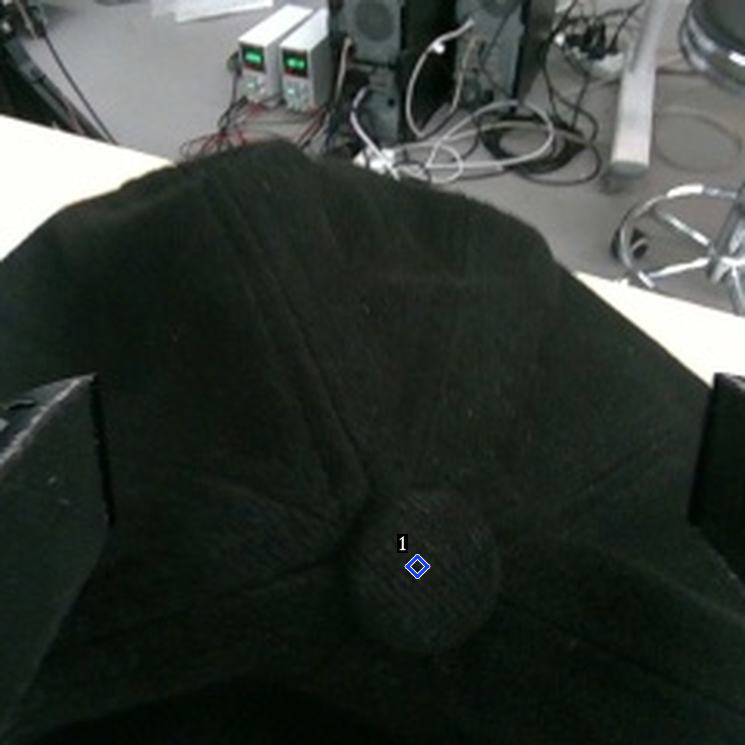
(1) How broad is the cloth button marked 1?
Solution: 1.8 cm
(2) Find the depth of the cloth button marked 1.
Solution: 7.9 cm
